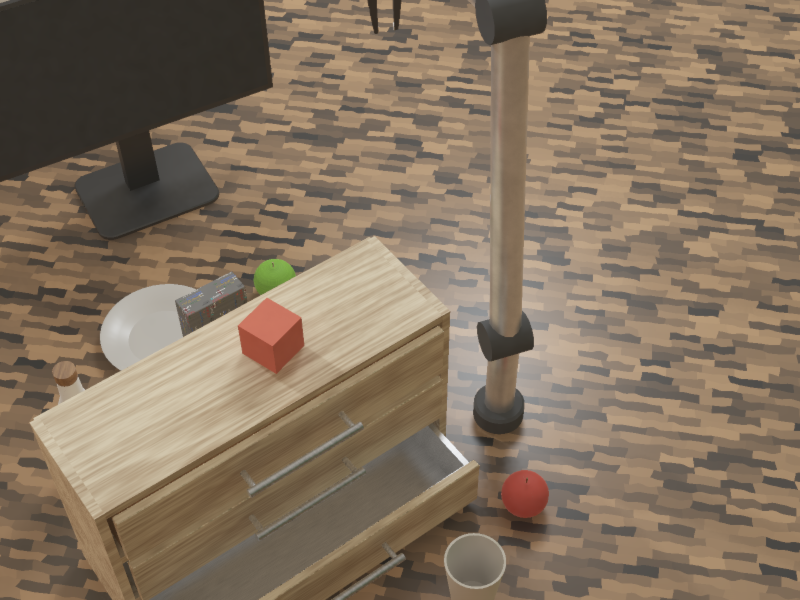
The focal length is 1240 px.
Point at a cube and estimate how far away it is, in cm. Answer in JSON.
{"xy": [271, 335], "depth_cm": 148.7}
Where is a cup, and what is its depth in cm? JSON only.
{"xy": [474, 567], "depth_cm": 166.4}
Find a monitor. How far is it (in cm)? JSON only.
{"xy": [124, 93], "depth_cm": 200.8}
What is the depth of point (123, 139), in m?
2.08
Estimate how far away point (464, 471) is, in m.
1.69
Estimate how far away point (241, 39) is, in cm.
205.0
